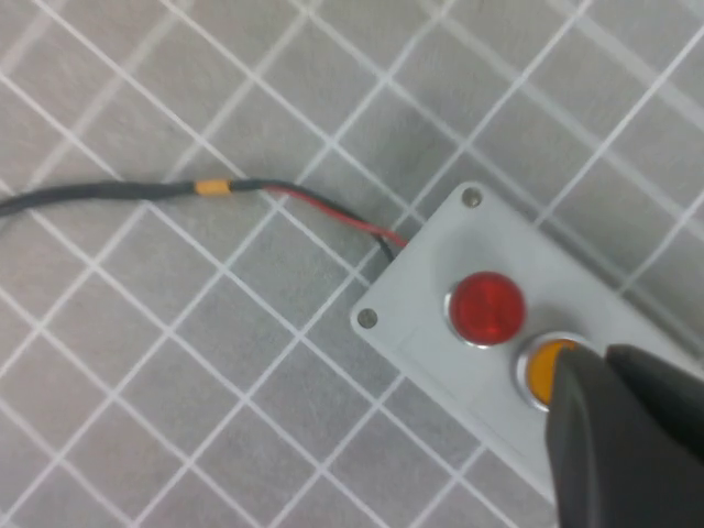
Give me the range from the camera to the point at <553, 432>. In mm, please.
Estimated at 115 millimetres.
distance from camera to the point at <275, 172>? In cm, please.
Depth: 32.1 centimetres.
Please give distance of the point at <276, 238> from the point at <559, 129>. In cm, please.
Somewhere around 14.3 centimetres.
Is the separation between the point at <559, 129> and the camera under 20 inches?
Yes
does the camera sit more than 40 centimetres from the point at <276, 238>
No
